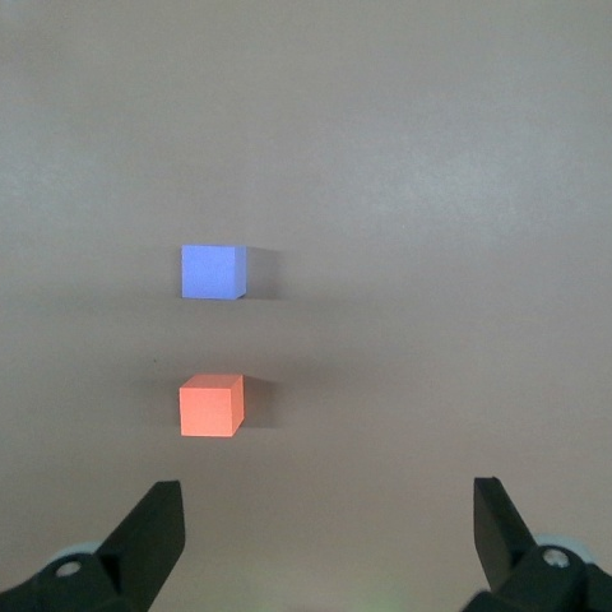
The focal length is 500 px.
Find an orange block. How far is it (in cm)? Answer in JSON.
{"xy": [212, 398], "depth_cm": 58.3}
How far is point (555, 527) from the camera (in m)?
0.669
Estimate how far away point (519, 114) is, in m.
0.581
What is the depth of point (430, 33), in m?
0.568
